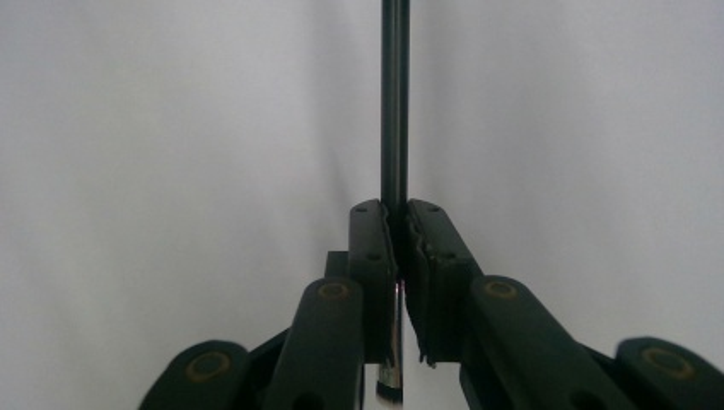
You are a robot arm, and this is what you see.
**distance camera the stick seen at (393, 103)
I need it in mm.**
Depth: 83 millimeters.

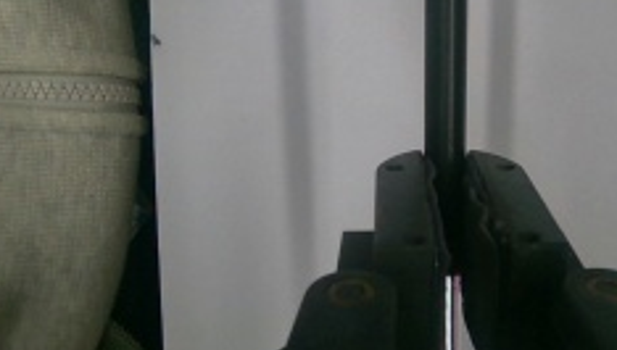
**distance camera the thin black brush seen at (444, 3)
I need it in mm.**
Depth: 79 millimeters.

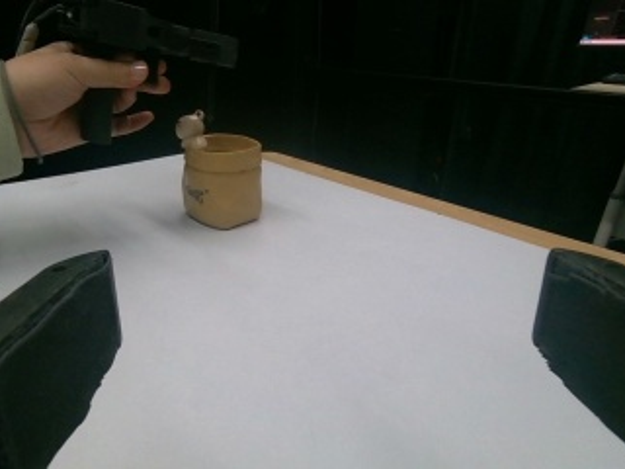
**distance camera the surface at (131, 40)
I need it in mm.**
Depth: 303 millimeters.

